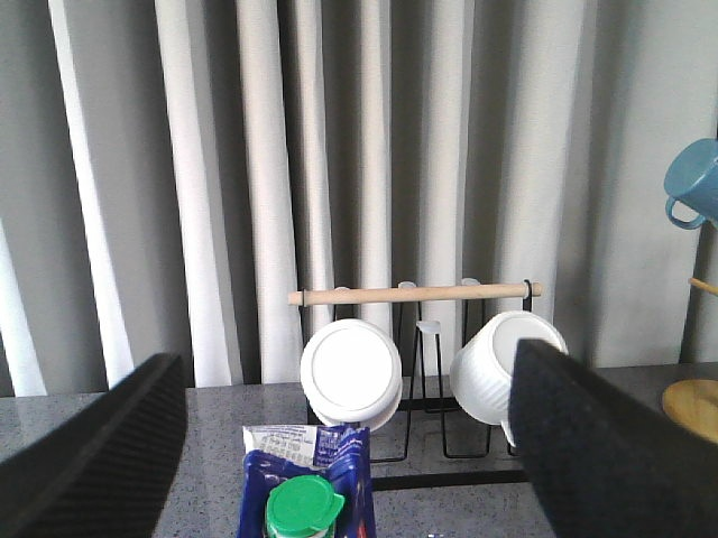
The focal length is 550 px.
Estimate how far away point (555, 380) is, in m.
0.09
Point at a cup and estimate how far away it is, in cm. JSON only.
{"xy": [691, 176], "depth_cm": 53.9}
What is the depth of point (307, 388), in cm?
46.0
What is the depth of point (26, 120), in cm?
61.4
